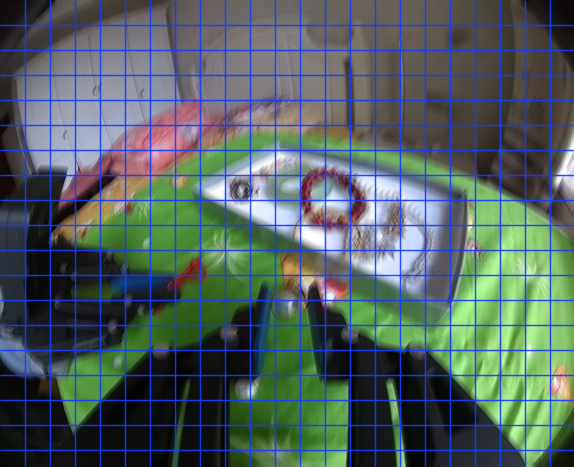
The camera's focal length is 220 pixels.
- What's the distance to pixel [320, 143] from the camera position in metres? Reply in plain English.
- 0.409 m.
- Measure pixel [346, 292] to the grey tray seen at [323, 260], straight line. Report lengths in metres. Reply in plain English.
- That's roughly 0.032 m.
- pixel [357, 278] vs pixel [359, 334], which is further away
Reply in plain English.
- Pixel [357, 278] is deeper.
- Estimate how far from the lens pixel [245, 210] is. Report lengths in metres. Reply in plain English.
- Its depth is about 0.257 m.
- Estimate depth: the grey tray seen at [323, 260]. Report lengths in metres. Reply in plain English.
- 0.159 m, roughly.
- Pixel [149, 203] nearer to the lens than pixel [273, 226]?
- no
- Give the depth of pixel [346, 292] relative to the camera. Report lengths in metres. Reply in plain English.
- That's 0.162 m.
